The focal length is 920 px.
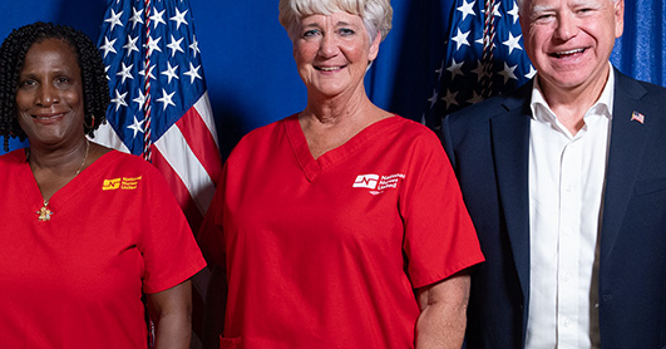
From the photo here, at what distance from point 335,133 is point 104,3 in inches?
54.1

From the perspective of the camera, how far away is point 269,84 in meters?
3.04

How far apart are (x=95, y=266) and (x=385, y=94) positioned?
4.56 ft

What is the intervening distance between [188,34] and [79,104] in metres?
0.73

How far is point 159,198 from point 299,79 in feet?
3.87

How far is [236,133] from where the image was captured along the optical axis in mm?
3007

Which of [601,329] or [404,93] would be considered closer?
[601,329]

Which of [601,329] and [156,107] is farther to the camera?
[156,107]

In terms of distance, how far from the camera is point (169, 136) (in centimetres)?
267

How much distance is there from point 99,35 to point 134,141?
38 cm

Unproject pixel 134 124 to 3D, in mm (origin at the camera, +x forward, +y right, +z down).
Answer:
(2701, -593, -149)

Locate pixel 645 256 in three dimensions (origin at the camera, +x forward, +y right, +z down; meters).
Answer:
(1.96, 0.63, 0.17)

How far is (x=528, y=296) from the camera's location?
77.8 inches

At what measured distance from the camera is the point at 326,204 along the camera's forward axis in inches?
74.1

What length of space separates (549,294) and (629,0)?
1369 mm

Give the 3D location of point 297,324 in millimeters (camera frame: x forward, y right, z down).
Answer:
(1864, -73, 307)

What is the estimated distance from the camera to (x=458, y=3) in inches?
109

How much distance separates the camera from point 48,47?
2035 millimetres

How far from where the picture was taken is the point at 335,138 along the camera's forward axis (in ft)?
6.54

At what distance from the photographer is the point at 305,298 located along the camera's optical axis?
187 centimetres

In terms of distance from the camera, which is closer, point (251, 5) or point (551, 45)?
point (551, 45)
